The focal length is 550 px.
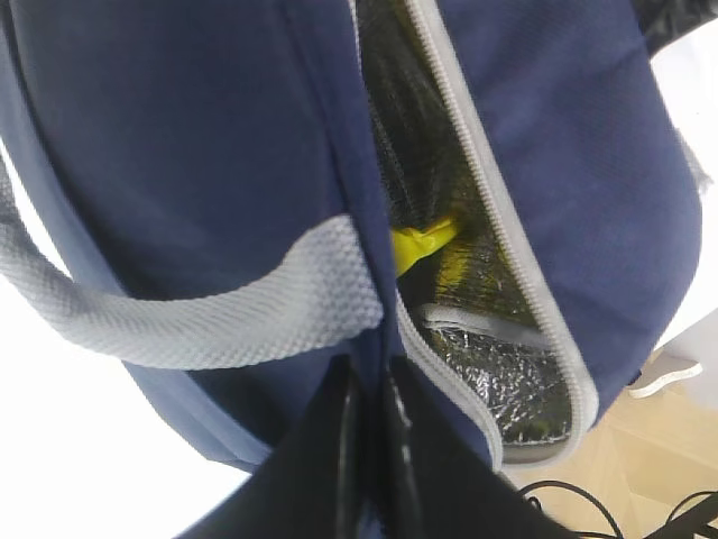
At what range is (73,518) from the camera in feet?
0.906

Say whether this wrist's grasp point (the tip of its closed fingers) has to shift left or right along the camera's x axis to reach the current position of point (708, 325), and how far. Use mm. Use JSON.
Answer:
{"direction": "right", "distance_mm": 758}

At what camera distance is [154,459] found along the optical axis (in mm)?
291

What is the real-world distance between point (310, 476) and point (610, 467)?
1.538m

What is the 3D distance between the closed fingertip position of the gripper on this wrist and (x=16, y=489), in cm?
23.6

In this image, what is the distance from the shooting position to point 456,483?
2.85 inches

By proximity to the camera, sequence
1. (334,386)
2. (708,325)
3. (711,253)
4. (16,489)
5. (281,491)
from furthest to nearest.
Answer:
(708,325), (711,253), (16,489), (334,386), (281,491)

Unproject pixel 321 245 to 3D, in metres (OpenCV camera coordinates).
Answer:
(-0.007, -0.001, 0.105)

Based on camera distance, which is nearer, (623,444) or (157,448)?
(157,448)

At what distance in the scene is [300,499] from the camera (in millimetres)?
69

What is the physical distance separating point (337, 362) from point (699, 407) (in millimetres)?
1700

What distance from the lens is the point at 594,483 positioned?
1361mm

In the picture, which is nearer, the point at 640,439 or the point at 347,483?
the point at 347,483

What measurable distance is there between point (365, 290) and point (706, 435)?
172.6 centimetres

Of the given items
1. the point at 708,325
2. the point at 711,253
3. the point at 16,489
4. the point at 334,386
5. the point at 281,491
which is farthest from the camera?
the point at 708,325

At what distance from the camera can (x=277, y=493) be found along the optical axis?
0.229 ft

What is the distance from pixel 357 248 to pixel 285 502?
0.049 m

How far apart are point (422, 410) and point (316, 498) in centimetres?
2.9

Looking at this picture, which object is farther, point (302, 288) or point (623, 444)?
point (623, 444)

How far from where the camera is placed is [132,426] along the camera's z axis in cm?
28.7

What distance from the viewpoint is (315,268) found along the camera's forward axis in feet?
0.347

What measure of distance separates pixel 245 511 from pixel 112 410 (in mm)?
250

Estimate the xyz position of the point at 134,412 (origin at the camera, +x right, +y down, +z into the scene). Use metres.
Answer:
(-0.116, 0.083, 0.287)

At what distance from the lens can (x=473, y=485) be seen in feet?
0.235

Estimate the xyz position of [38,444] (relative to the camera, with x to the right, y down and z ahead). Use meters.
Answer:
(-0.155, 0.093, 0.270)

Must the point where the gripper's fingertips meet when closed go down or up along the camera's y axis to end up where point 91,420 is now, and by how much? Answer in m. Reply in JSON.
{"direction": "down", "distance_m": 0.049}

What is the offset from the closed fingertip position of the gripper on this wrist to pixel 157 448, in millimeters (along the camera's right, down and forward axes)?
(-108, 68, 172)
